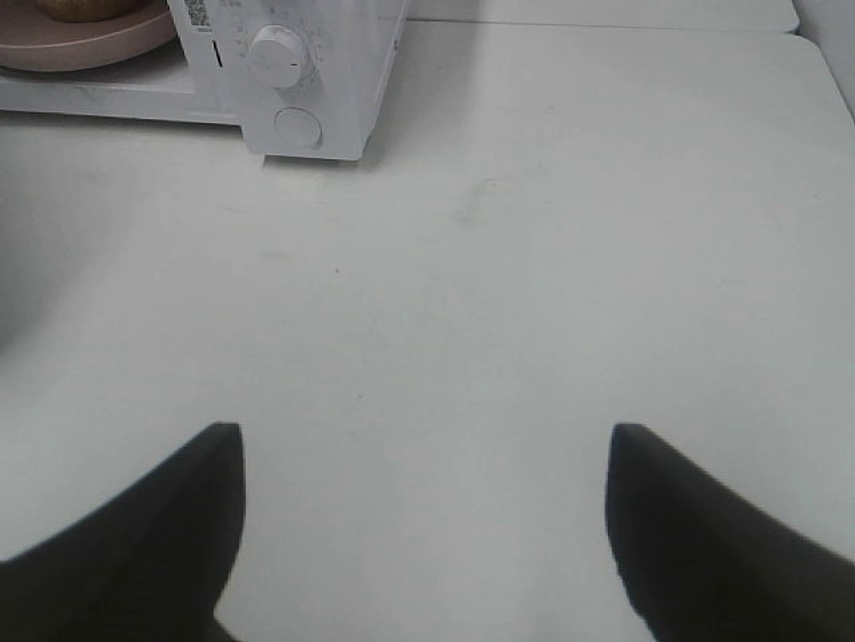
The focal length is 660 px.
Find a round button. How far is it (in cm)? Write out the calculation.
Pixel: (298, 126)
Endpoints: (275, 127), (321, 127)
Span in pixels = 321 − 275 = 46 px
Real span ≈ 3.5 cm
Depth = focal length × real span / span in pixels = 660 × 3.5 / 46 = 50.2 cm
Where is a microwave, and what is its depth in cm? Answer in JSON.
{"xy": [291, 72], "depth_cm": 44.8}
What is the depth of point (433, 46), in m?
0.654
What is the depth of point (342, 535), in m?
0.348
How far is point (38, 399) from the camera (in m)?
0.407
